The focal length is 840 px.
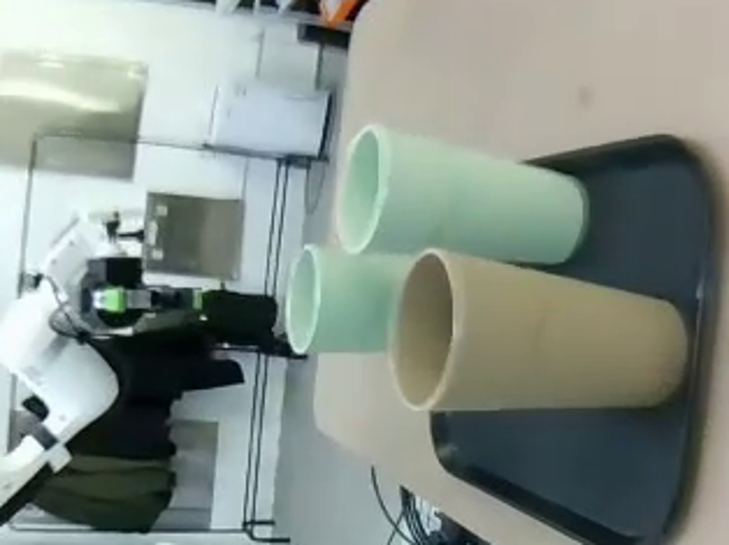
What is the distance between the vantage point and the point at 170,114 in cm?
426.0

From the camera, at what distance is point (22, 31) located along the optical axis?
4039 mm

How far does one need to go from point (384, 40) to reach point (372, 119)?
0.335 ft

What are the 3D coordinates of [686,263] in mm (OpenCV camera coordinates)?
(190, -9, 476)

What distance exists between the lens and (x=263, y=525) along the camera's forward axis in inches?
173.00

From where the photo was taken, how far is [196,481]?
14.035 ft

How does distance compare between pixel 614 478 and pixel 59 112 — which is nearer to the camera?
pixel 614 478

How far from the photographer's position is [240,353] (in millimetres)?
4363

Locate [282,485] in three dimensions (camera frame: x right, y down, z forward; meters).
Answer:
(-0.444, 1.143, 4.409)

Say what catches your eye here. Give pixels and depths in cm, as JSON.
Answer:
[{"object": "brown cup", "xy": [539, 332], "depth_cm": 42.1}]

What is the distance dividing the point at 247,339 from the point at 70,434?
3.103 meters

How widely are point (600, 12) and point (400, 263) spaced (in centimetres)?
25.1

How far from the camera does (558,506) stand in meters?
0.560

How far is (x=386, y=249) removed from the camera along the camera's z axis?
54.8cm

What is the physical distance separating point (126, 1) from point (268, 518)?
9.484 ft

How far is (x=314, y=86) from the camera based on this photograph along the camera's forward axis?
174.07 inches

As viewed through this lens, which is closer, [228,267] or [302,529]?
[302,529]

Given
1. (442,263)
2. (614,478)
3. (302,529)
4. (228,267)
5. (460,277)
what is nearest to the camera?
(460,277)
